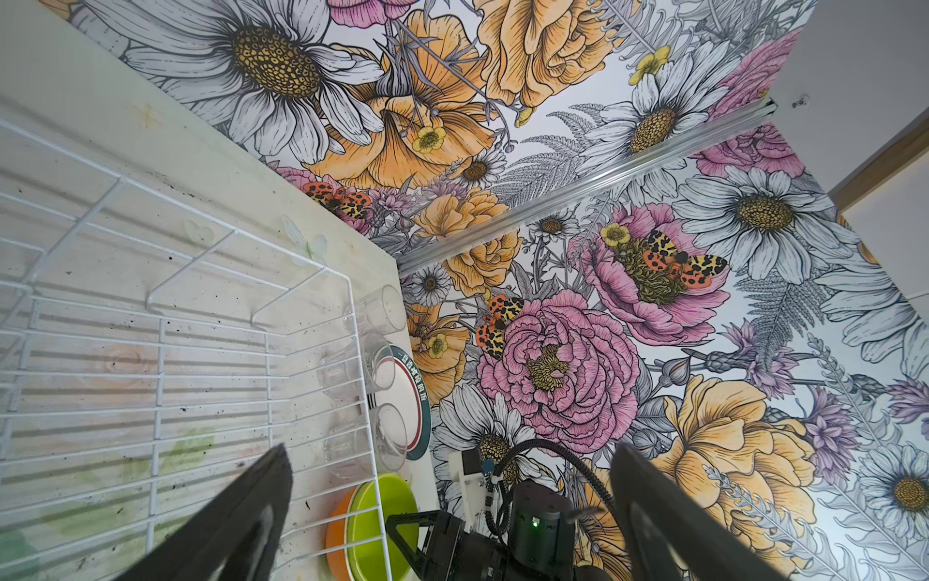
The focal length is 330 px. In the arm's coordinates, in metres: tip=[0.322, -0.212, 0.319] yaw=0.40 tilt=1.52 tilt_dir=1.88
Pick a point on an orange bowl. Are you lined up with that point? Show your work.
Orange bowl: pixel (337, 533)
Going straight down, the gripper lands: left of the image
Error right in the image ≈ 0.270 m
Error up in the image ≈ 0.130 m
Image right, in the arm's axes = (cos(yaw), sin(yaw)) = (cos(0.40), sin(0.40)) = (0.921, 0.389)
Image up, in the arm's axes = (-sin(yaw), cos(yaw)) = (-0.389, 0.921)
Move = error right × image right + error up × image up = 0.270 × (0.921, 0.389) + 0.130 × (-0.389, 0.921) = (0.198, 0.225) m
Target = tip + move = (0.322, -0.212) + (0.198, 0.225) = (0.520, 0.013) m
Length of the move = √(0.198² + 0.225²) = 0.300 m
Lined up (within 0.02 m)? 0.300 ≥ 0.02, so no
